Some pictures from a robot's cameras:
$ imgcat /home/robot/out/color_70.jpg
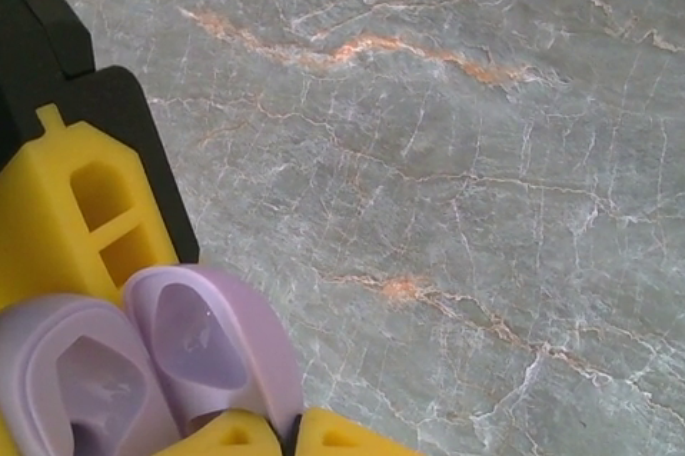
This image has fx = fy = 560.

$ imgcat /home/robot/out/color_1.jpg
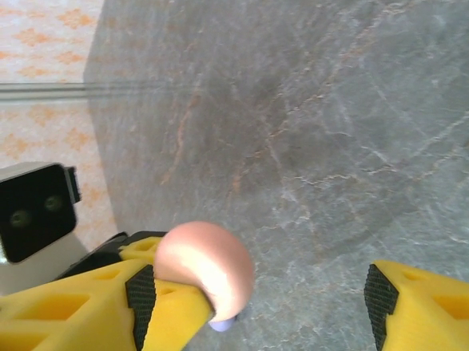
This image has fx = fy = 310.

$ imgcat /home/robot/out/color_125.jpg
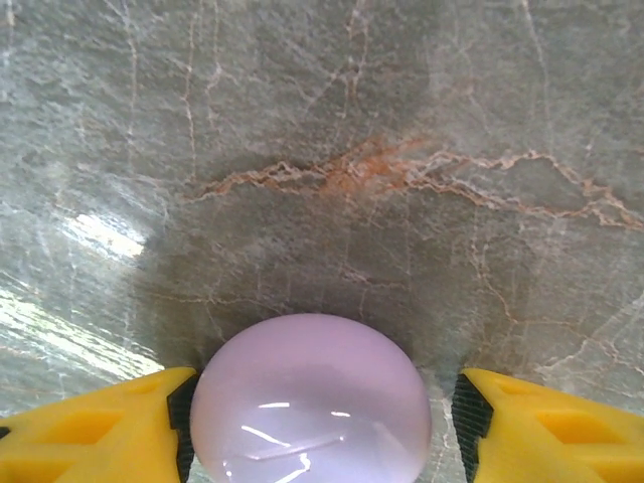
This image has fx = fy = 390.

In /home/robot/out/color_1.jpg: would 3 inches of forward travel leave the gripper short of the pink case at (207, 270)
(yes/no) no
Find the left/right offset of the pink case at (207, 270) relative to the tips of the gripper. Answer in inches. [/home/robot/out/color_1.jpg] Taken left-right from the claw, the pink case at (207, 270) is located 0.9 inches left.
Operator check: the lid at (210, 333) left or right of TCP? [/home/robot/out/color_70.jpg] Horizontally, the lid at (210, 333) is offset from the gripper to the left.
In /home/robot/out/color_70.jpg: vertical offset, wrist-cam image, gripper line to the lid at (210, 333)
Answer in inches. The end-effector-frame vertical offset from the gripper line to the lid at (210, 333) comes out to 0.8 inches up.
